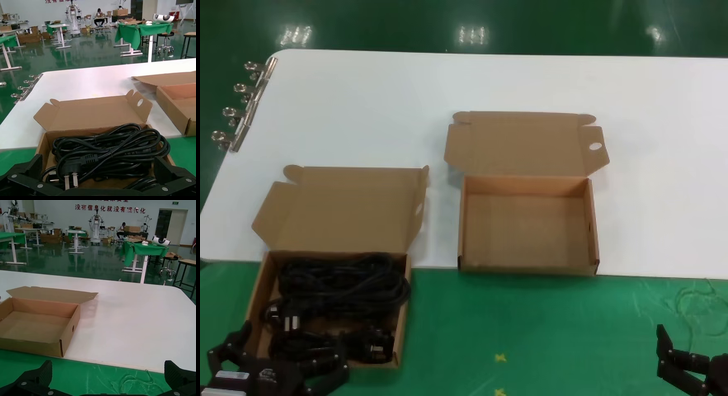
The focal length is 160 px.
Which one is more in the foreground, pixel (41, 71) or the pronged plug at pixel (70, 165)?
The pronged plug at pixel (70, 165)
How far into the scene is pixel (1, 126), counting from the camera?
0.5 meters
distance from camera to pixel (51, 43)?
6.3 meters
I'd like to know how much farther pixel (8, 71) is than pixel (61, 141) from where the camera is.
3.2 meters
